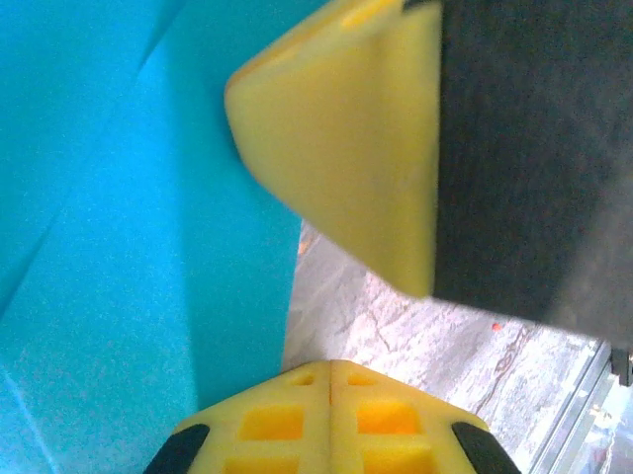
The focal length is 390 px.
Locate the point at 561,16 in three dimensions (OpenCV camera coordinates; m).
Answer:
(0.018, -0.016, 0.029)

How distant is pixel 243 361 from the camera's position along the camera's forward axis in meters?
0.078

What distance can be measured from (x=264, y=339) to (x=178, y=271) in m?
0.025

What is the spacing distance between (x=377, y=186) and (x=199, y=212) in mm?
36

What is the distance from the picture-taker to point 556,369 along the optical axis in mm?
200

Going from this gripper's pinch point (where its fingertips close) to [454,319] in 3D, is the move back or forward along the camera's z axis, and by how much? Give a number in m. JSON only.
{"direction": "forward", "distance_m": 0.034}

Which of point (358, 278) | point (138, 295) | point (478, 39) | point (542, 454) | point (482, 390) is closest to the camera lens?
point (478, 39)

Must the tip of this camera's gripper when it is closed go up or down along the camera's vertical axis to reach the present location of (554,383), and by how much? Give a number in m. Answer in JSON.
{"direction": "down", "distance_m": 0.043}

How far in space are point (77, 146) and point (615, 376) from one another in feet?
1.178

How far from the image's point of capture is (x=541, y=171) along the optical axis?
3.6cm

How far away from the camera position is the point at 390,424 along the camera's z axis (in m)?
0.072

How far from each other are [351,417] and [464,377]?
88 mm

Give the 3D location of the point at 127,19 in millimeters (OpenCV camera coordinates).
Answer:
(-27, -31, 54)

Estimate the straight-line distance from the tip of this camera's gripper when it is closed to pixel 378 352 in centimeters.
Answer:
1.9

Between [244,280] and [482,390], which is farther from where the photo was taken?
[482,390]

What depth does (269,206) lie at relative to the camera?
7.5 cm

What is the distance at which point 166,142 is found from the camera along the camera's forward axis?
2.37 inches

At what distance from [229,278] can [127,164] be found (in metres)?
0.027

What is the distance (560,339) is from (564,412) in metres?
0.062

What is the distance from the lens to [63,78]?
0.166 feet

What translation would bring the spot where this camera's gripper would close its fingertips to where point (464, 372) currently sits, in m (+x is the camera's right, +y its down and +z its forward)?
(0.050, 0.013, 0.045)

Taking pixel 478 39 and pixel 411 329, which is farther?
pixel 411 329

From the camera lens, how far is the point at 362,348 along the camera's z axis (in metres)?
0.101

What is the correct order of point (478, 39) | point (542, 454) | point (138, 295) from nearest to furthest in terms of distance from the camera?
point (478, 39), point (138, 295), point (542, 454)

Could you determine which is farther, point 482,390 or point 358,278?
point 482,390

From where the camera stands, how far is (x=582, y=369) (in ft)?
0.755

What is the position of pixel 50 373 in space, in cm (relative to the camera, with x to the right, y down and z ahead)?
(-3.9, 2.0, 5.6)
